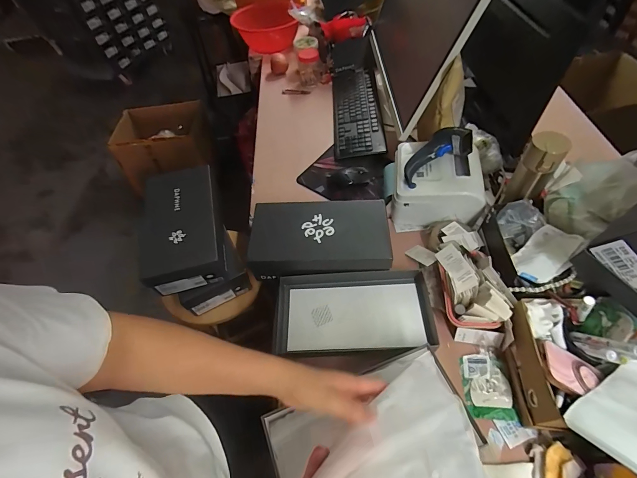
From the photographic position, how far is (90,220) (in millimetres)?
1811

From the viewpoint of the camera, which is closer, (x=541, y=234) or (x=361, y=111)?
(x=541, y=234)

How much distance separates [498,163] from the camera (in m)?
0.79

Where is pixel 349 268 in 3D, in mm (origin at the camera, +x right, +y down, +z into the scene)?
(66, 62, 669)

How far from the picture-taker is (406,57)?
1.47 m

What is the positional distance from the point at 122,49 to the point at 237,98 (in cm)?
122.2

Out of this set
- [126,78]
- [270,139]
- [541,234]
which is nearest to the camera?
[541,234]

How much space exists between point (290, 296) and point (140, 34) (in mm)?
2320

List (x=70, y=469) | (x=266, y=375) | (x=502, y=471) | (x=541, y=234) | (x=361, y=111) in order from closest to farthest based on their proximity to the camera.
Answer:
1. (x=70, y=469)
2. (x=266, y=375)
3. (x=502, y=471)
4. (x=541, y=234)
5. (x=361, y=111)

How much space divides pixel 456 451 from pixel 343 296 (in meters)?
0.35

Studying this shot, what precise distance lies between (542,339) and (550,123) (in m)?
0.47

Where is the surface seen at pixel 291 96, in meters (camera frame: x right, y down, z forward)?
(-0.096, -0.507, 1.132)

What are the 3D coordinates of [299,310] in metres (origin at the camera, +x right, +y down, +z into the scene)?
(-0.041, 0.150, 0.667)

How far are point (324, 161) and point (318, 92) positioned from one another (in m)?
0.35

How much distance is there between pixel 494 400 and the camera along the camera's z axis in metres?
0.54

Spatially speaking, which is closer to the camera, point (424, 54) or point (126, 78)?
point (424, 54)

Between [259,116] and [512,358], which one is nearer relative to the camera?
[512,358]

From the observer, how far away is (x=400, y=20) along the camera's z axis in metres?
1.29

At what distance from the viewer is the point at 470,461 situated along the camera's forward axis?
346 mm

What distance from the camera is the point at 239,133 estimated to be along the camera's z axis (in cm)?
165.2

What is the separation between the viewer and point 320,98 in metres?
1.13

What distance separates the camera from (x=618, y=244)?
0.44 m

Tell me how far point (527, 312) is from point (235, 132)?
1536 mm
